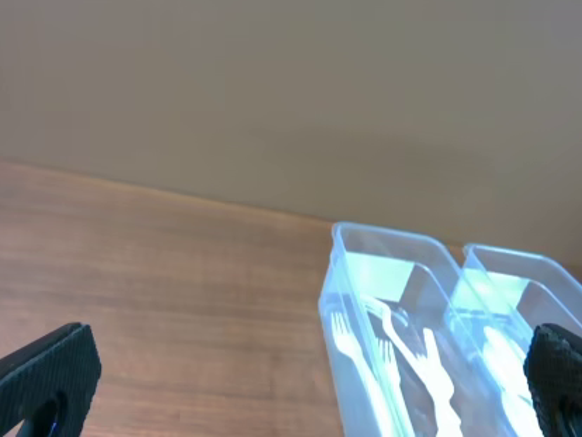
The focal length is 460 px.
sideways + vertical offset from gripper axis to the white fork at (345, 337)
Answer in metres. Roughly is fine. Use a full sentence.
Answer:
Move the gripper 0.03 metres to the right and 0.25 metres down.
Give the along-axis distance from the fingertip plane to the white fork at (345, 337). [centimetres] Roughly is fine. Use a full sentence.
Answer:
Along where the gripper points, the separation between its tips and the white fork at (345, 337) is 26 centimetres.
